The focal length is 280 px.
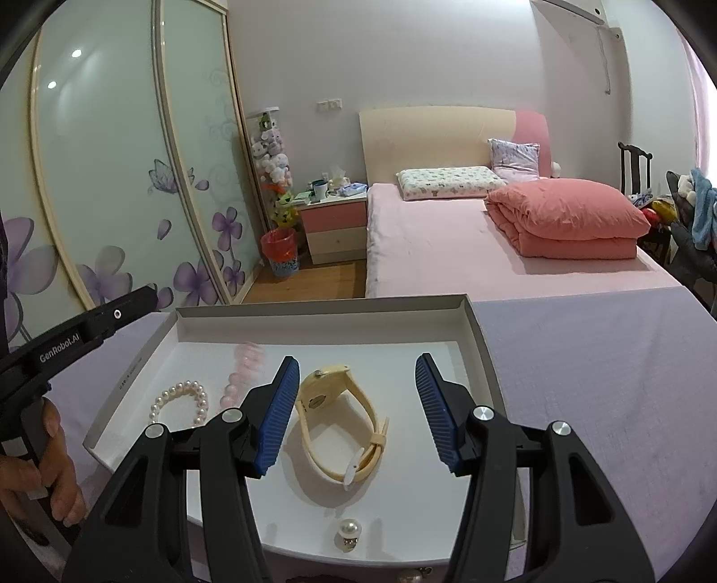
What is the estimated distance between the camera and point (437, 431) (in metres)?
0.08

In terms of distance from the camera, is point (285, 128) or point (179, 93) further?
point (285, 128)

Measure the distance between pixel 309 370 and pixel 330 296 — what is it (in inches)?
55.77

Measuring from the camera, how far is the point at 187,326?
286 mm

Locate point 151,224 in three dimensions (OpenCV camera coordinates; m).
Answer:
(-0.943, -0.305, 0.977)

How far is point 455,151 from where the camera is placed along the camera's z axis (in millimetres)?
1708

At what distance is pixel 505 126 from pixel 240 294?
223.4 cm

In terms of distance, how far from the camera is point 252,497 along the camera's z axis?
13.6 cm

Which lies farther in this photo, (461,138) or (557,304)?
(461,138)

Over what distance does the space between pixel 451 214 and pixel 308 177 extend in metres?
1.17

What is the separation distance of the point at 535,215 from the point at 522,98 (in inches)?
59.70

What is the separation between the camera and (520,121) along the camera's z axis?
59.47 inches

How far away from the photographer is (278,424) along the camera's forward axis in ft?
0.28

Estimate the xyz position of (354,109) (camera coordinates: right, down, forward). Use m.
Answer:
(-0.029, -1.290, 1.669)

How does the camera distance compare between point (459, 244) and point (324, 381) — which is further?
point (459, 244)

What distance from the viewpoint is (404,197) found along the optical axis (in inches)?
60.53

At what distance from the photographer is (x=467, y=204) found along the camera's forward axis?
4.572ft

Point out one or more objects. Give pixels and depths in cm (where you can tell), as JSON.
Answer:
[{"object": "pearl bracelet", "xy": [179, 399]}, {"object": "white tray", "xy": [475, 332], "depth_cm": 20.4}, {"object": "loose pearl earring", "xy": [350, 529]}, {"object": "cream watch", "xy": [340, 422], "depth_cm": 18.3}, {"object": "cream headboard", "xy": [430, 139], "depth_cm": 169.0}, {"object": "folded salmon quilt", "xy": [568, 219], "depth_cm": 75.6}]
